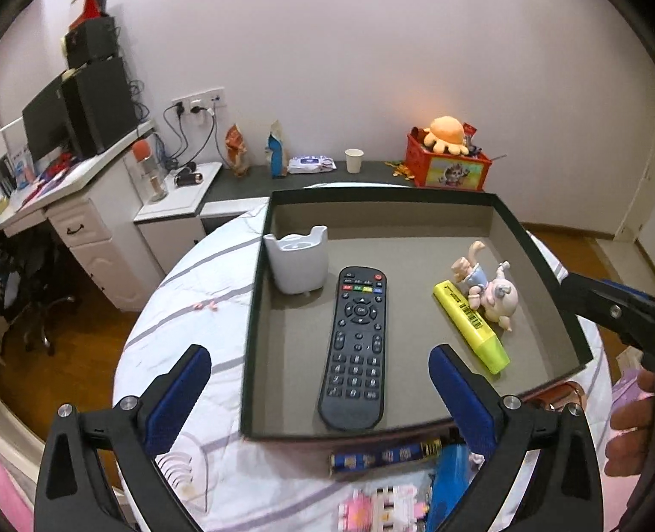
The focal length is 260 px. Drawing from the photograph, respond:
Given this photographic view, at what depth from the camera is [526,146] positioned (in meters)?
1.018

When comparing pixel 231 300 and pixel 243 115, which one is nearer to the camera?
pixel 231 300

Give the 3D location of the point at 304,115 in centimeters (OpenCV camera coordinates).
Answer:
(-8.9, -62.4, 96.5)

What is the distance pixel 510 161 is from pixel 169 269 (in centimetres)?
181.0

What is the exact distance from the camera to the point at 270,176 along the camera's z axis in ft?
3.347

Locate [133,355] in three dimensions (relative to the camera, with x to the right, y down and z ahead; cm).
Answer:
(-18.7, 8.6, 19.4)

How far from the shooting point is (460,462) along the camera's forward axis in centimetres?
11.6

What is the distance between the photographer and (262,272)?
0.668 feet

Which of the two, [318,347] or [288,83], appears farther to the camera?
[288,83]

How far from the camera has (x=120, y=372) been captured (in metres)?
0.181

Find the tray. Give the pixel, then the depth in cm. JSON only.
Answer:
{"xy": [537, 263], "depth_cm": 21.2}

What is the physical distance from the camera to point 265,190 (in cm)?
94.8

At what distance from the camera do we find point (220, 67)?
0.767 meters

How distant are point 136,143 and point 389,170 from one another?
1.022 meters

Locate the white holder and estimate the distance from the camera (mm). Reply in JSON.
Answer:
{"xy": [298, 263], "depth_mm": 218}

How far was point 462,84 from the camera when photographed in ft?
2.738

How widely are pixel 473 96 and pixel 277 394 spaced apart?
1306mm

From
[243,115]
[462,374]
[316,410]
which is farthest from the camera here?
[243,115]

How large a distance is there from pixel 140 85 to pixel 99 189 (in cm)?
56.0
